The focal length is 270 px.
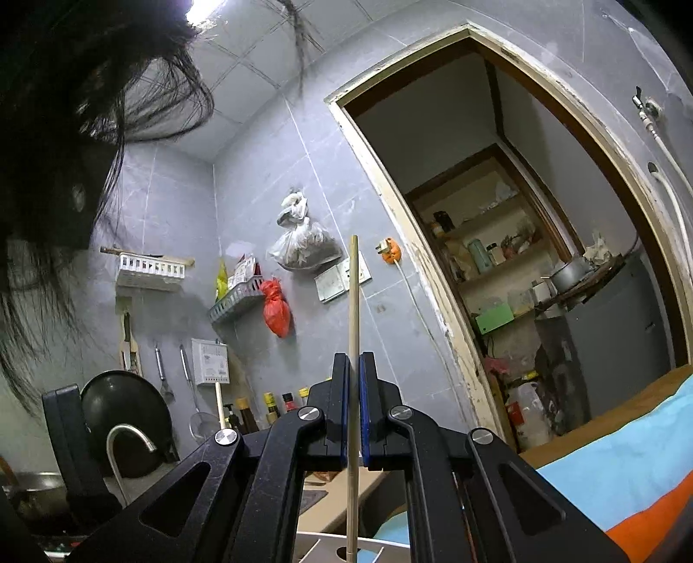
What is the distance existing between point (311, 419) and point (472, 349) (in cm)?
64.1

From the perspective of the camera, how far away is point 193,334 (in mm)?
847

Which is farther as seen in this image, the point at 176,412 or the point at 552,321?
the point at 552,321

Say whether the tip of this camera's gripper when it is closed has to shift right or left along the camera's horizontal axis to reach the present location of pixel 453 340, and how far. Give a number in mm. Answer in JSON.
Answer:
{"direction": "right", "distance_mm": 257}

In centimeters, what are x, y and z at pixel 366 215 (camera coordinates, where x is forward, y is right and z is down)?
(75.1, 5.2, -22.1)

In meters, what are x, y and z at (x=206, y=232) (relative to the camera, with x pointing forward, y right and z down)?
(1.106, -0.668, -0.279)

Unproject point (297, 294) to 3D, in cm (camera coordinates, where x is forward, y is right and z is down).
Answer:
(85.6, -16.6, 0.7)

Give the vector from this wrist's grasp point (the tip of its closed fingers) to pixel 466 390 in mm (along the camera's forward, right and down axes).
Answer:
(444, 286, 204)

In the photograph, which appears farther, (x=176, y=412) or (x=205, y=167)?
(x=205, y=167)

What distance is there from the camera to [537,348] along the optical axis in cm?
146.6

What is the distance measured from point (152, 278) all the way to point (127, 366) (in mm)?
299

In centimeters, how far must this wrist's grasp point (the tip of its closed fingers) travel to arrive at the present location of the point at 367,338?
59.4

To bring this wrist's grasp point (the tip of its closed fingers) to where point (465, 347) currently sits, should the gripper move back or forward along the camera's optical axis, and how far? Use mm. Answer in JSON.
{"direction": "forward", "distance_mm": 470}

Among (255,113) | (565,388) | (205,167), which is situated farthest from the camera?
(205,167)

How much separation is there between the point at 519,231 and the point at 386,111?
1.26 meters

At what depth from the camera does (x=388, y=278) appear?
27.61 inches

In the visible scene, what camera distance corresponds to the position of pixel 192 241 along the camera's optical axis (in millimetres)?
1013

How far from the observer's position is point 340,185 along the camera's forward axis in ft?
2.65

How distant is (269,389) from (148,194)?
0.99 m

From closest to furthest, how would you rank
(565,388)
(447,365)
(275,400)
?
(447,365) < (275,400) < (565,388)

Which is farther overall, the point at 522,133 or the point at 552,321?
the point at 522,133

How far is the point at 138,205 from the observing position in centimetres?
81.2

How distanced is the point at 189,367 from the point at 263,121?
3.849 feet

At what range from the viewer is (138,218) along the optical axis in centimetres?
79.9

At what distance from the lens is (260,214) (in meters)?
1.00

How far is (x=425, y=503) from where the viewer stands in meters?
0.04

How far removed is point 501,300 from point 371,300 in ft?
4.71
